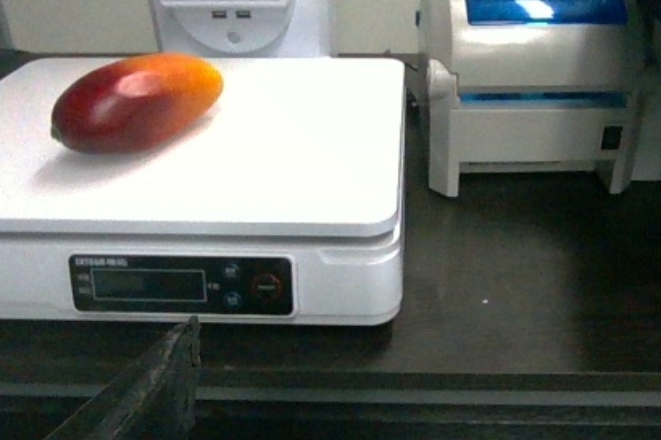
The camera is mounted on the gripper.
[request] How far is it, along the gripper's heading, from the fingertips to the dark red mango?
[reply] about 0.302 meters
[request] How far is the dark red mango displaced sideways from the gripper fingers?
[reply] left: 0.176 meters
